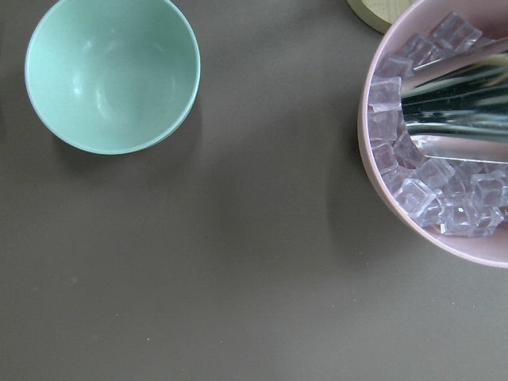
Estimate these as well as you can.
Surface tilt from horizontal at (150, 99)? 1°
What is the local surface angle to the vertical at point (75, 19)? 31°
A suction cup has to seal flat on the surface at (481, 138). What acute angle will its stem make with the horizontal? 48°
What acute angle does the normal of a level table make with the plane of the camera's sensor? 87°
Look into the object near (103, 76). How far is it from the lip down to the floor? 5.0 centimetres
